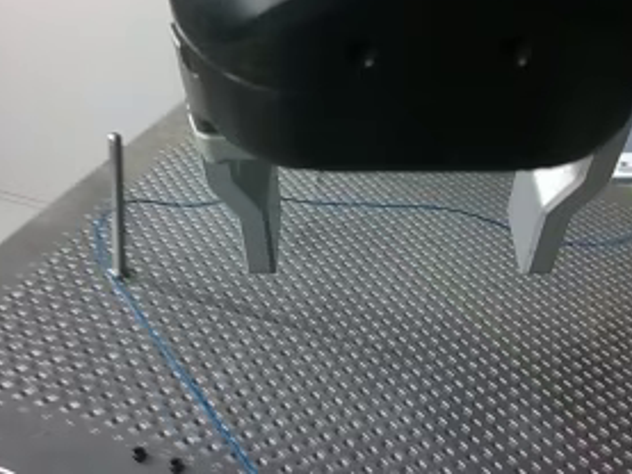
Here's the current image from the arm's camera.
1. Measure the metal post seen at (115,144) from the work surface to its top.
6in.
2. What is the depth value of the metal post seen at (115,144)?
24in.
